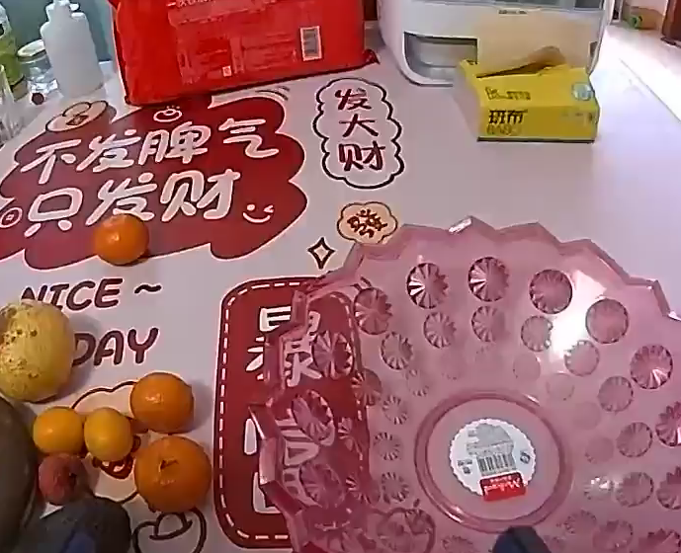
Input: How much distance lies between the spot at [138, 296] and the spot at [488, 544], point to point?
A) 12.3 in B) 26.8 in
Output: A
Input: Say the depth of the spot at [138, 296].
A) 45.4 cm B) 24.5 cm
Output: A
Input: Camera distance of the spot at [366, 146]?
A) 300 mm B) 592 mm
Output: B
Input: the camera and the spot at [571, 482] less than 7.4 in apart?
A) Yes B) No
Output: B
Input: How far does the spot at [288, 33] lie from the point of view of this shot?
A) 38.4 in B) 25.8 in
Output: B
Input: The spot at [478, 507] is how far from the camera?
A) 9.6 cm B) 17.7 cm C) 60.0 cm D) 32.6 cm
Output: D
